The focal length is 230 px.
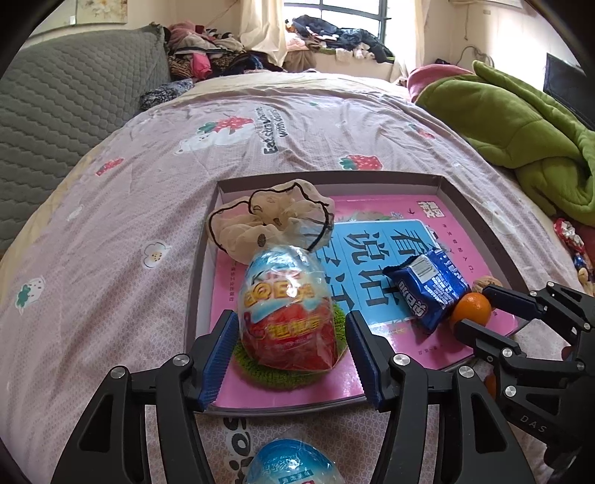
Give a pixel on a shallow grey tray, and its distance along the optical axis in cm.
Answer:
[479, 219], 20.8 cm

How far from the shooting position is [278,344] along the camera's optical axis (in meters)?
0.11

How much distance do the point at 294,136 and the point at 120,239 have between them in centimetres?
32.4

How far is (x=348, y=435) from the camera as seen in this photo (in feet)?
0.36

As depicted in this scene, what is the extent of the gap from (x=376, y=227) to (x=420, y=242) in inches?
2.05

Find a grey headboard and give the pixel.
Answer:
(63, 111)

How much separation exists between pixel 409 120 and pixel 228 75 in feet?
4.86

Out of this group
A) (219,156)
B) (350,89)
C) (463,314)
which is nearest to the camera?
(463,314)

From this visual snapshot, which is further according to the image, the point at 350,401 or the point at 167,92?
the point at 167,92

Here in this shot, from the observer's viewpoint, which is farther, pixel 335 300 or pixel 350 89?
pixel 350 89

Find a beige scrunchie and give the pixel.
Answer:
(267,219)

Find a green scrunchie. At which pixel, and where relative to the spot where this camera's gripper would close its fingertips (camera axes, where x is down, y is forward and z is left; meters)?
[279,378], offset (0.038, -0.009, 0.008)

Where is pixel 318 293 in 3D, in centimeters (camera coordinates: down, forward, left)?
(2.1, 12.1, -1.3)

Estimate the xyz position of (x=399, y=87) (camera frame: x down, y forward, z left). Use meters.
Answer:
(-1.028, 1.019, -0.651)

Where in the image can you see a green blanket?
(520, 119)

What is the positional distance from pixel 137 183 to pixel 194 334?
28.9 centimetres

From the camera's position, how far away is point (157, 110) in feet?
1.90

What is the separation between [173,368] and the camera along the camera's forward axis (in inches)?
2.65

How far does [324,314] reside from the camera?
4.68 inches

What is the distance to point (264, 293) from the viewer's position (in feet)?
0.37

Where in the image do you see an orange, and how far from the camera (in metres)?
(472,309), 0.130 metres

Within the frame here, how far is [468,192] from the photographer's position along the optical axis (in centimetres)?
29.2

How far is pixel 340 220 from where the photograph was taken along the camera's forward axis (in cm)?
23.8
